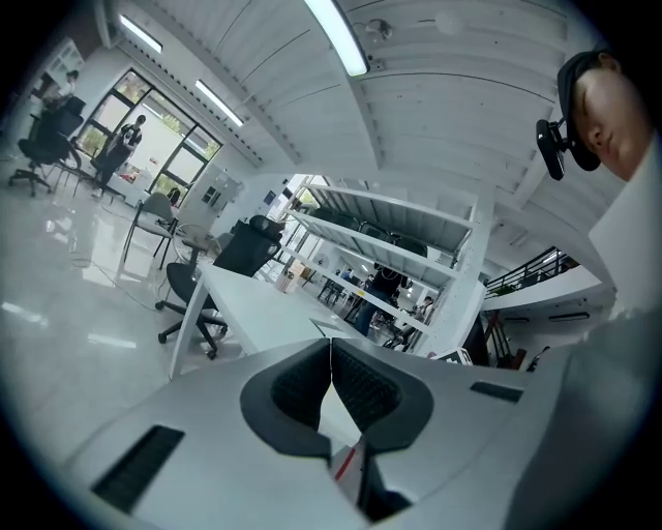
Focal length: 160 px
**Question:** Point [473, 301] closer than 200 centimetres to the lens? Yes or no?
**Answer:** No.

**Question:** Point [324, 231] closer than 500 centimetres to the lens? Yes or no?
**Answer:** Yes.

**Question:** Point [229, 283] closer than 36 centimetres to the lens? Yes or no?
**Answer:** No.

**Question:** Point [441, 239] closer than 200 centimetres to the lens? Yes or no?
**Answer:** Yes.

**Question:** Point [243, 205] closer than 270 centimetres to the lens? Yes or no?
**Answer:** No.

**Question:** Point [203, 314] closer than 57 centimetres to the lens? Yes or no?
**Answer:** No.

